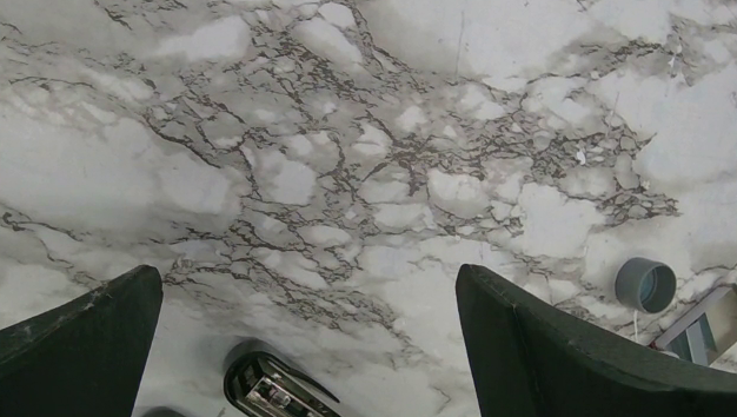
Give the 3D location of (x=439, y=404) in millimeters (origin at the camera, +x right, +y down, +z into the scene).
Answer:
(40, 111, 290)

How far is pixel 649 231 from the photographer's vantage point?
13.09 inches

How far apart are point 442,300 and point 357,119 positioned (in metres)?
0.11

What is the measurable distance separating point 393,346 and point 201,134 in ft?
0.48

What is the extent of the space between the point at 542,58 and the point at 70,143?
0.24m

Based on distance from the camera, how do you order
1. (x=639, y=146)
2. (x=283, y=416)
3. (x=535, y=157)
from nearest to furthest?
(x=283, y=416)
(x=535, y=157)
(x=639, y=146)

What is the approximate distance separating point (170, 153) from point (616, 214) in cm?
26.1

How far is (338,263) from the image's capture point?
0.26 m

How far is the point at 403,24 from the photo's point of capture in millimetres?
252

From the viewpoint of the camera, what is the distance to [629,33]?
305 mm

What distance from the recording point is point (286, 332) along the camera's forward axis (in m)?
0.25

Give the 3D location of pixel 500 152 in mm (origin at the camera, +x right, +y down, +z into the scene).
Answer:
(72, -30, 283)

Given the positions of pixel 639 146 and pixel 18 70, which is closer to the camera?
pixel 18 70

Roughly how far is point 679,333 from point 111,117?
36.1 centimetres

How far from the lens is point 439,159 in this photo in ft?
0.88

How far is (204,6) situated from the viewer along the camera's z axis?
216mm

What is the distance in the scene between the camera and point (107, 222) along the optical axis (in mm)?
213

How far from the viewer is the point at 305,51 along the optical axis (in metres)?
0.23

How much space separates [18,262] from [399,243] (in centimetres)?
17.4

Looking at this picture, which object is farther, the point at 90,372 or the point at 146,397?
the point at 146,397

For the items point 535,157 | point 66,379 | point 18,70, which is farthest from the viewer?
point 535,157

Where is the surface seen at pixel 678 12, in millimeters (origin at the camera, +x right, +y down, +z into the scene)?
(186, -118, 317)

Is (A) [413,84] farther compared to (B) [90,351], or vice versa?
(A) [413,84]
